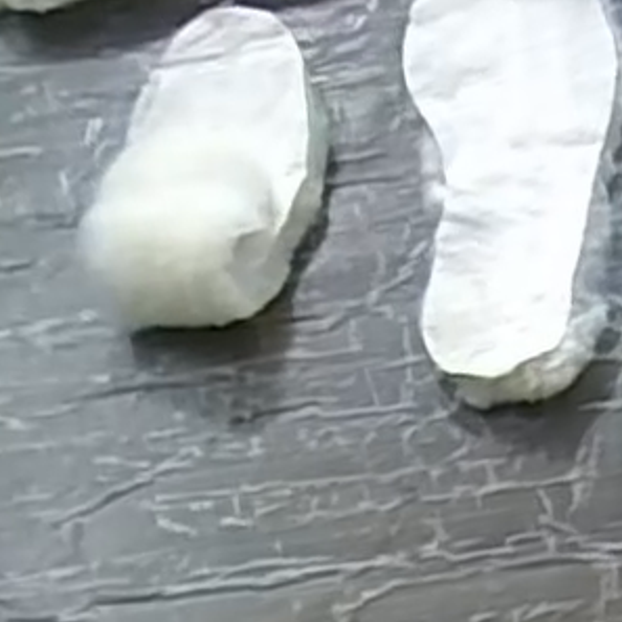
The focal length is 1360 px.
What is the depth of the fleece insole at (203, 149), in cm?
63.6
